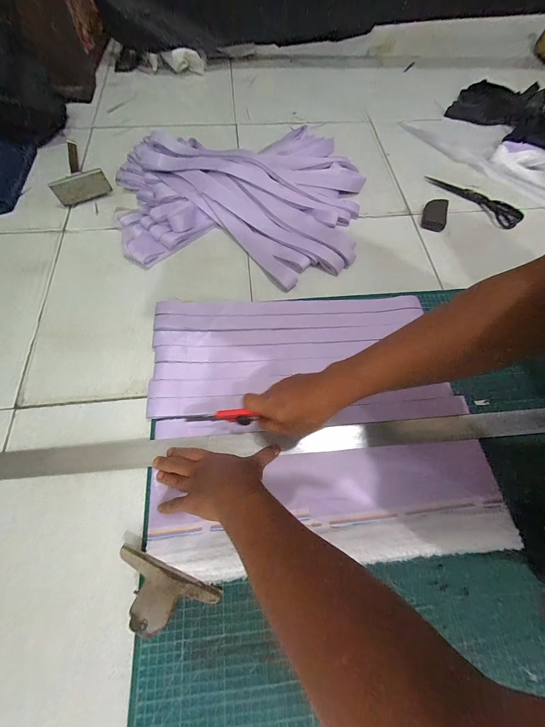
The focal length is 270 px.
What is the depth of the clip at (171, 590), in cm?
33.3
